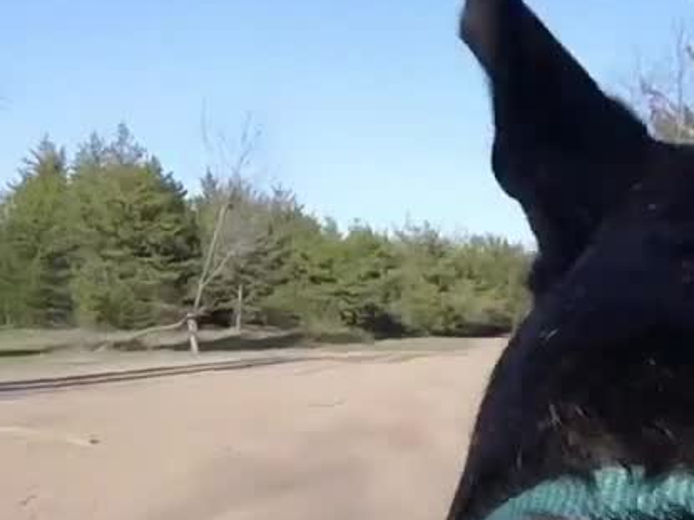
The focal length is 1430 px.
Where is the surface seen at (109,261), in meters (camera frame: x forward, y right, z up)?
(47.07, -7.27, -0.07)

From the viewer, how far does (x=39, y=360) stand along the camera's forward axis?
3221 cm

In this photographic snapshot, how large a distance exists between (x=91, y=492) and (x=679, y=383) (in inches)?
380

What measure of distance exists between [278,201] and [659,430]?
4727cm

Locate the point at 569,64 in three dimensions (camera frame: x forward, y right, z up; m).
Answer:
(1.87, 0.29, 0.26)

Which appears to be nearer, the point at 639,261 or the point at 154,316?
the point at 639,261

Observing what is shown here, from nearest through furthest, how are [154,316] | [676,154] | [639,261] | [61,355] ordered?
[639,261]
[676,154]
[61,355]
[154,316]

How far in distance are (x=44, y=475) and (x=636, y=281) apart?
1007 centimetres

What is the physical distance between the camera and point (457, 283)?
52440 millimetres

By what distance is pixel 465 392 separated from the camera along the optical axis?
1647 cm

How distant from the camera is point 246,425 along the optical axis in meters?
14.4

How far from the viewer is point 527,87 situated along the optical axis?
1868 mm

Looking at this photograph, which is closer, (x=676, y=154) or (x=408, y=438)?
(x=676, y=154)

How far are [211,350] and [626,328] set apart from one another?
38.6 meters

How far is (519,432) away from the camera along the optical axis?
52.4 inches

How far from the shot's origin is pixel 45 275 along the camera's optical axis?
52.5m

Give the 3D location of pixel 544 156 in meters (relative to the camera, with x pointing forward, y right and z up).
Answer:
(1.88, 0.26, 0.14)

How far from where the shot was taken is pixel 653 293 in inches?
54.5

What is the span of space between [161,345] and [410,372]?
877 inches

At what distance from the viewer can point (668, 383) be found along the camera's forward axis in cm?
122

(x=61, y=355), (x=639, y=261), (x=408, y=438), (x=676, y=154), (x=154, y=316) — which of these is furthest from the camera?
(x=154, y=316)

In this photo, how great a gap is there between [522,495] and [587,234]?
0.67 metres

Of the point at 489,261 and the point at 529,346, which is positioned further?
the point at 489,261
